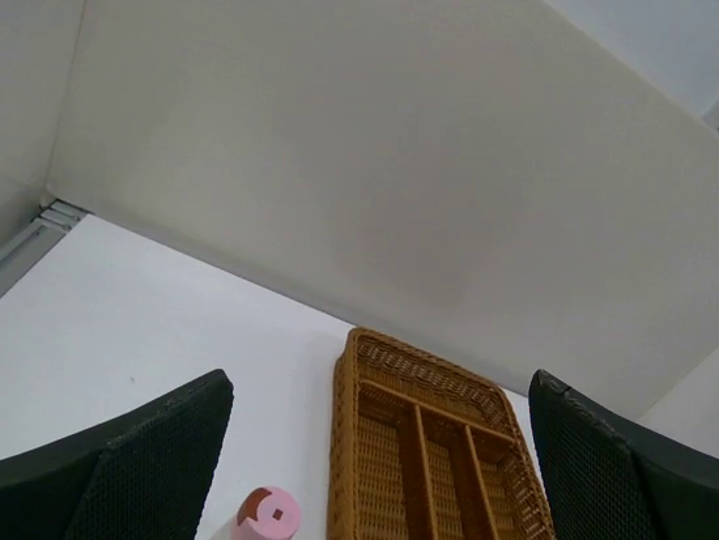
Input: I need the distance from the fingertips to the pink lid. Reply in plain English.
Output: The distance separating the pink lid from the fingertips is 29 centimetres.
